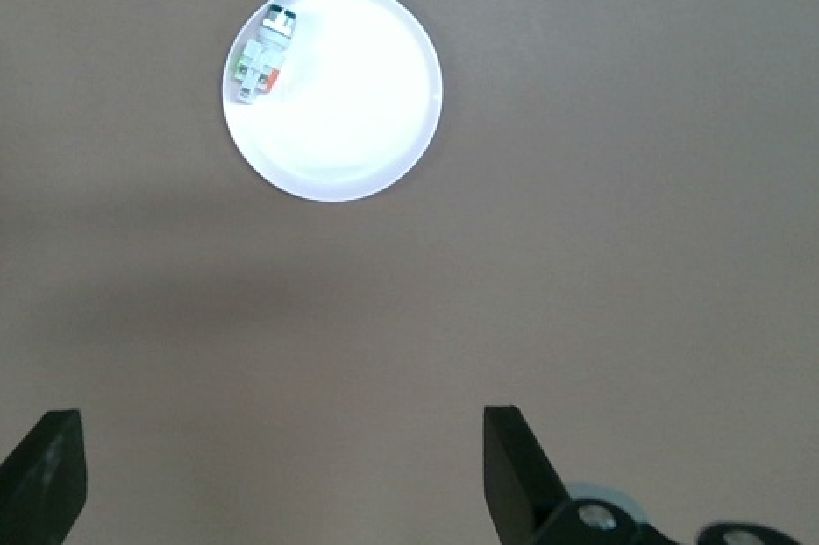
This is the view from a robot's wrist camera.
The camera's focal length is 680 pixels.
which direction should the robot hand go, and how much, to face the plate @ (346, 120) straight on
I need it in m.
Right 0.030 m, up 0.057 m.
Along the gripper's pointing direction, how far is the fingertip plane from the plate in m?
0.430 m.
